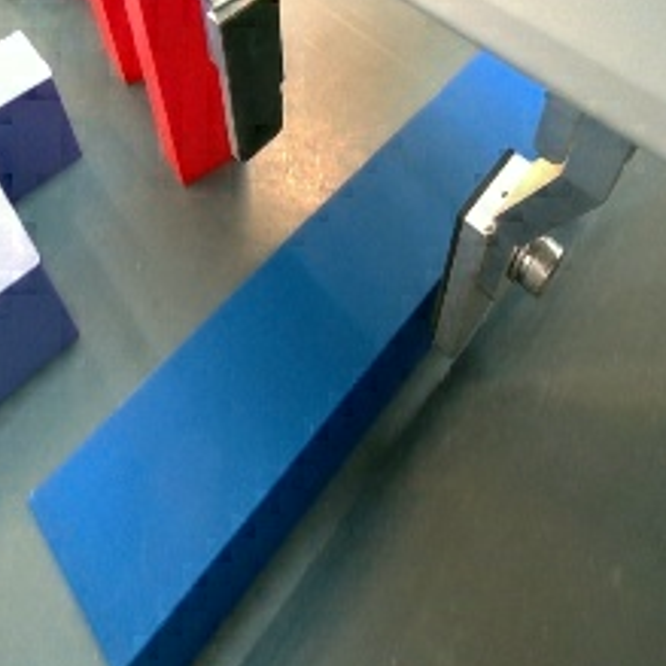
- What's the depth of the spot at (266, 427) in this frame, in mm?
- Around 110 millimetres.
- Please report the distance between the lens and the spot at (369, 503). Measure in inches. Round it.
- I'd estimate 5 inches.
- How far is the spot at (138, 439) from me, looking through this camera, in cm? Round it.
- Maybe 11 centimetres.
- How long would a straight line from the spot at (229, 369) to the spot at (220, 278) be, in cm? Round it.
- About 6 centimetres, straight-line.
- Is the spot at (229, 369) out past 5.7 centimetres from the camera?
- Yes.
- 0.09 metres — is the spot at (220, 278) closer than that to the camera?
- No.
